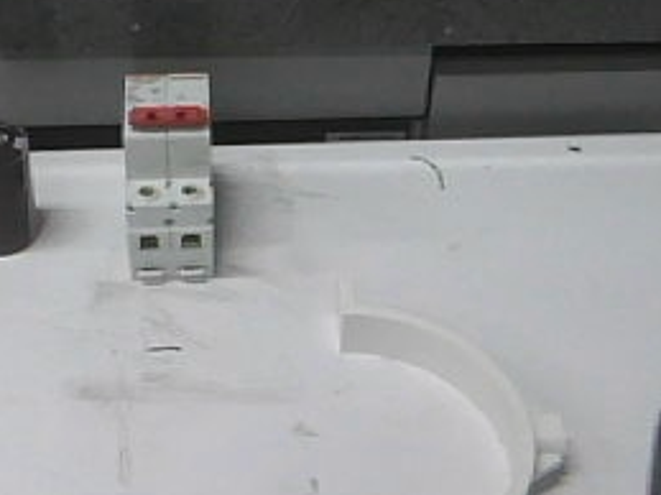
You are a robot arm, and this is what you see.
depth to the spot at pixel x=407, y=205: 56.7 centimeters.
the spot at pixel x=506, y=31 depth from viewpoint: 55.8 centimeters.
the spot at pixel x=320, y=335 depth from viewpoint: 50.3 centimeters.
